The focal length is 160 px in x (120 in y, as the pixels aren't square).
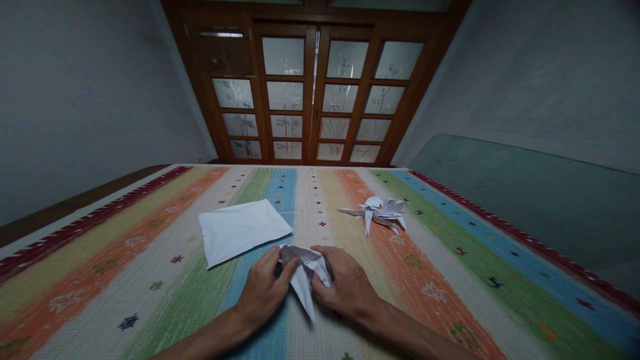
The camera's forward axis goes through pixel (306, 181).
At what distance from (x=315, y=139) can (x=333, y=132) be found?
27.3cm

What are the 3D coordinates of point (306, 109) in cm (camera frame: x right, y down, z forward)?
(-0.1, -116.7, 190.4)

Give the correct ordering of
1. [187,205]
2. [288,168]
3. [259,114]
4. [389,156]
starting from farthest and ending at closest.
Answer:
[389,156], [259,114], [288,168], [187,205]

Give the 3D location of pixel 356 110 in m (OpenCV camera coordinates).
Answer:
(0.614, -1.145, 1.892)

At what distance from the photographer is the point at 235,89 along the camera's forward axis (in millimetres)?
1771

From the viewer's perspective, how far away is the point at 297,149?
230.6 centimetres

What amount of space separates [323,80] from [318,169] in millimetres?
1588

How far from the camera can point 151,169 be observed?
78.4cm

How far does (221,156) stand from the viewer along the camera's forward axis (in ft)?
7.59

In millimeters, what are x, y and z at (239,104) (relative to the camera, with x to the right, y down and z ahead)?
(-810, -1239, 1898)

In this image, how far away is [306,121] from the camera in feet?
6.59

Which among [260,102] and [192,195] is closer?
[192,195]

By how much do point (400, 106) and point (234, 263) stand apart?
8.443 feet

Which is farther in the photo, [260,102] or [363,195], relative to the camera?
[260,102]

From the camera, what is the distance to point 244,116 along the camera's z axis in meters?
1.99

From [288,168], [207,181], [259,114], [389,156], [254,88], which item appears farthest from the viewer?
[389,156]

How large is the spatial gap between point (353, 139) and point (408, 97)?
0.85 metres

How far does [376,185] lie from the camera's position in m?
0.71

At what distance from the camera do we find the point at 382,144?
2280 mm

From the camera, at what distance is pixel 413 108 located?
6.326 feet

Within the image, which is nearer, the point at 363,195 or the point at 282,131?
the point at 363,195

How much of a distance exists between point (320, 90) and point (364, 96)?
0.52m

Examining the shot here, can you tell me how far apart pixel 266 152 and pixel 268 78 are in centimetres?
114.5
